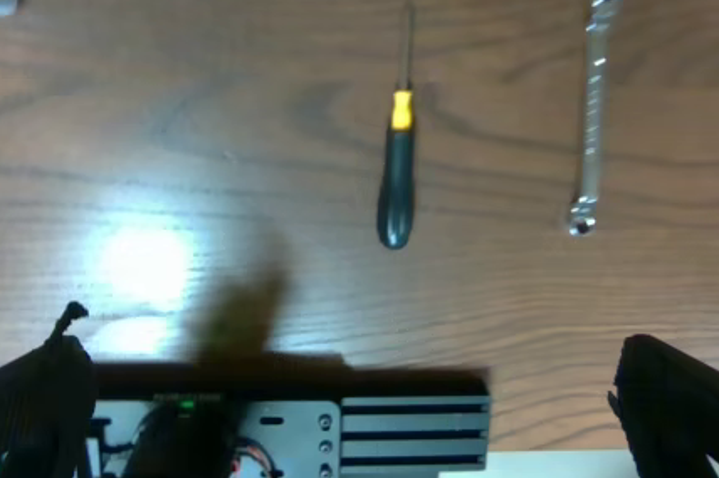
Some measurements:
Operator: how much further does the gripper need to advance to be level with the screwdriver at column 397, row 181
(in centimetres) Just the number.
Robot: 23.7
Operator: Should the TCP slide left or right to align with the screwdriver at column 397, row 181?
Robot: right
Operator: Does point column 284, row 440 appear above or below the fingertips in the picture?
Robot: below
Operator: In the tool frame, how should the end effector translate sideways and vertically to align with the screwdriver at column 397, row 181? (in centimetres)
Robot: 2.8 to the right, then 7.1 down
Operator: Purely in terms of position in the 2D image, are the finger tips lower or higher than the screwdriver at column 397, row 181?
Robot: lower
